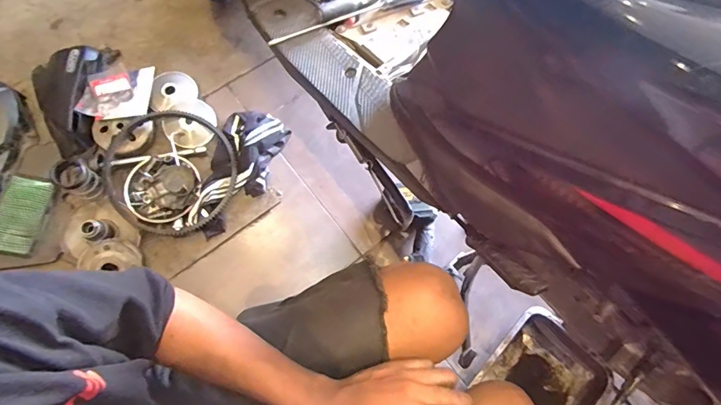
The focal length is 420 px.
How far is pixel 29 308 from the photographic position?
25.4cm

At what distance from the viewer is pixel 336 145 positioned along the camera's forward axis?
40.12 inches

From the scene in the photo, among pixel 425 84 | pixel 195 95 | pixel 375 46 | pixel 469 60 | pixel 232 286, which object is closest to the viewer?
pixel 469 60

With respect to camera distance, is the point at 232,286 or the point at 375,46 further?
the point at 232,286

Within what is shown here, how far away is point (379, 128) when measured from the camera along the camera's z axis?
24.44 inches

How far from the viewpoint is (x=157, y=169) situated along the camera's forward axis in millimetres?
918

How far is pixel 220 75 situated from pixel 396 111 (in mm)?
634

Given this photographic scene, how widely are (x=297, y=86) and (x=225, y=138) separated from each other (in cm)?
22.9

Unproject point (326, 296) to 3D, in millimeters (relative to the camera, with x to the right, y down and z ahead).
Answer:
(-42, 116, 510)

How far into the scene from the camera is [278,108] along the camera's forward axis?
1.05m

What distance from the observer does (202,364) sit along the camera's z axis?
0.40 metres

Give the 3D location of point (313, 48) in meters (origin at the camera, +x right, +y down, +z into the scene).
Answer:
(-0.081, -0.263, 0.708)

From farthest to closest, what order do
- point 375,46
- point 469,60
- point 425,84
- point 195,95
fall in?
point 195,95 > point 375,46 > point 425,84 > point 469,60

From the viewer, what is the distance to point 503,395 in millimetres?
433

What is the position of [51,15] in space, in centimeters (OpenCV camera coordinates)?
(-84.7, -51.3, 113.7)

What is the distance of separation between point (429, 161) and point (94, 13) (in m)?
1.07

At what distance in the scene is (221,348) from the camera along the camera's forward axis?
15.74 inches

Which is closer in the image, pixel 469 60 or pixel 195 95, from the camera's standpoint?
pixel 469 60

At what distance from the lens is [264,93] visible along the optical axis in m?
1.06

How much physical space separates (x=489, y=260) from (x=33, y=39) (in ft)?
4.17

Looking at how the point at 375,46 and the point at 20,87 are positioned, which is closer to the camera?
the point at 375,46

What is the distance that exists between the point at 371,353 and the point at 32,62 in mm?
1198

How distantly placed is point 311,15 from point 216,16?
1.693 feet
